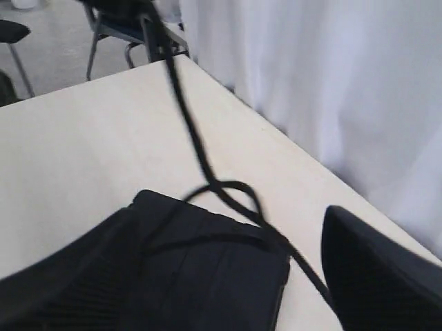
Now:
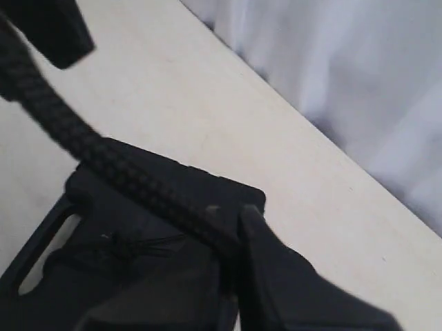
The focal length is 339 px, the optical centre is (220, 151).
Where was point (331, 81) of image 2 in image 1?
[345, 133]
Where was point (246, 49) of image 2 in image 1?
[265, 107]
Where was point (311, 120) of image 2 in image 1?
[332, 169]
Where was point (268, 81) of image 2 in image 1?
[287, 134]
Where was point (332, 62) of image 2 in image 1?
[344, 115]
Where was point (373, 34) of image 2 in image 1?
[377, 89]
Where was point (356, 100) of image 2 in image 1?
[370, 149]
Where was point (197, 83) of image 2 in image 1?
[221, 140]
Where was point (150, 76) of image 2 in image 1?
[179, 136]
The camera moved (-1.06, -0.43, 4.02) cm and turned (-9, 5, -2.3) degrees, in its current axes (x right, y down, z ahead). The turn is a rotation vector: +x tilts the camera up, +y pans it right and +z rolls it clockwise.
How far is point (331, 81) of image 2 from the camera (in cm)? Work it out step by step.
In image 1: (345, 133)
Lens distortion: small
With the camera's turn undone = (345, 133) rotated by (9, -5, 2.3) degrees = (316, 84)
Disparity in x = 316 − 331 = -15 px
Pixels from centre = 316 − 220 = 96 px
Depth = (focal length × move right − pixels from centre × move ahead) ÷ disparity = (339 × (-1.06) − 96 × 4.02) ÷ (-15) = (-359.34 − 385.92) ÷ (-15) = -745.26 ÷ (-15) = 49.7 cm
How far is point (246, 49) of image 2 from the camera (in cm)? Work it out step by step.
In image 1: (265, 107)
Lens distortion: small
With the camera's turn undone = (265, 107) rotated by (9, -5, 2.3) degrees = (239, 53)
Disparity in x = 239 − 246 = -7 px, too small to triangulate
Estimated depth ≈ 62.1 cm
